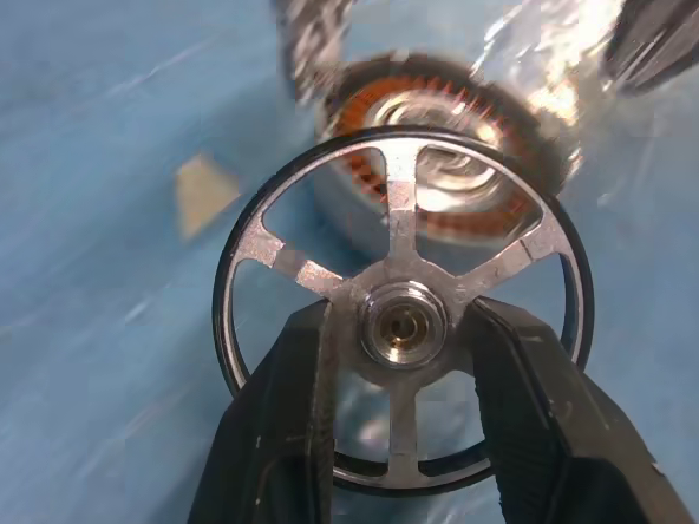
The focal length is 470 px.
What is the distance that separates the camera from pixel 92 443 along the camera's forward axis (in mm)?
122

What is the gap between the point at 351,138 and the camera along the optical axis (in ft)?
0.31

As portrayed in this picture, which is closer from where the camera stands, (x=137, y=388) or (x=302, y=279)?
(x=302, y=279)

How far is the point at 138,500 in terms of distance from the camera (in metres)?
0.12

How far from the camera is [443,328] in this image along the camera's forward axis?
9.2 centimetres

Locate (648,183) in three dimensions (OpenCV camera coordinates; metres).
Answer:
(0.157, -0.041, 0.240)

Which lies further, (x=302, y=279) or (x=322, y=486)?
(x=302, y=279)

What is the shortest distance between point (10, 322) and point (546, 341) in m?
0.14

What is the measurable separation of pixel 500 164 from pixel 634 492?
0.201ft

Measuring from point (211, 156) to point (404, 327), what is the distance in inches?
4.76

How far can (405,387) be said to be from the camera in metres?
0.09

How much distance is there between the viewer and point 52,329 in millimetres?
135

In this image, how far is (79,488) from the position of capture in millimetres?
117

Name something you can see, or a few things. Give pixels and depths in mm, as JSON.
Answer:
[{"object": "spoked rotor", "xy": [402, 309], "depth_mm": 91}]

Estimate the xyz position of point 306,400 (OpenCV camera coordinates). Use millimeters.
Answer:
(-6, 19, 64)

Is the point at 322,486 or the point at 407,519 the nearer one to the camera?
the point at 322,486

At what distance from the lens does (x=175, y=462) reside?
124 millimetres

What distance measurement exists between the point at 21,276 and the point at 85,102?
77 millimetres
